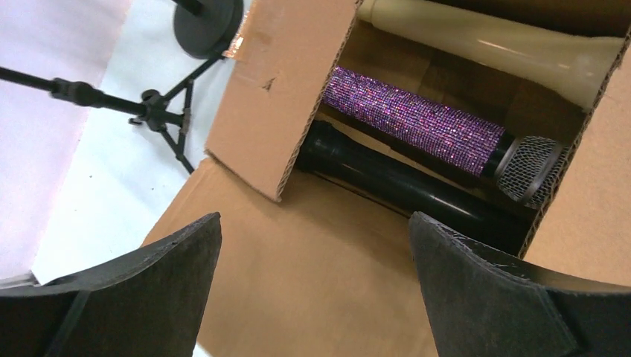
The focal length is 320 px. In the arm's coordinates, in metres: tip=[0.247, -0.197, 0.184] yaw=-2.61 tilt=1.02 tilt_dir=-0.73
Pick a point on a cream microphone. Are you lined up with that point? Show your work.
Cream microphone: pixel (564, 61)
Going straight down, the gripper lands at: (379, 213)
Offset right in the picture ~ 0.126 m
Offset up in the picture ~ 0.102 m
Picture right, in the arm's axes = (cos(yaw), sin(yaw)) = (cos(-2.61), sin(-2.61)) = (-0.862, -0.507)
Picture up, in the arm's axes = (-sin(yaw), cos(yaw)) = (0.507, -0.862)
Move = offset right * picture right + offset up * picture up = 0.126 * (-0.862, -0.507) + 0.102 * (0.507, -0.862) = (-0.057, -0.152) m
Target = tip + move = (0.247, -0.197) + (-0.057, -0.152) = (0.190, -0.349) m
Distance to move = sqrt((-0.057)**2 + (-0.152)**2) = 0.162 m
Lined up (within 0.02 m)? 0.162 >= 0.02, so no
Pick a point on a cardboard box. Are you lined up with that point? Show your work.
Cardboard box: pixel (316, 291)
Going straight down, the gripper lands at: (379, 213)
Offset right in the picture ~ -0.016 m
Offset up in the picture ~ -0.043 m
Picture right, in the arm's axes = (cos(yaw), sin(yaw)) = (cos(-2.61), sin(-2.61)) = (-0.862, -0.507)
Picture up, in the arm's axes = (-sin(yaw), cos(yaw)) = (0.507, -0.862)
Move = offset right * picture right + offset up * picture up = -0.016 * (-0.862, -0.507) + (-0.043) * (0.507, -0.862) = (-0.008, 0.045) m
Target = tip + move = (0.247, -0.197) + (-0.008, 0.045) = (0.239, -0.152) m
Distance to move = sqrt((-0.008)**2 + 0.045**2) = 0.046 m
Lined up (within 0.02 m)? 0.046 >= 0.02, so no
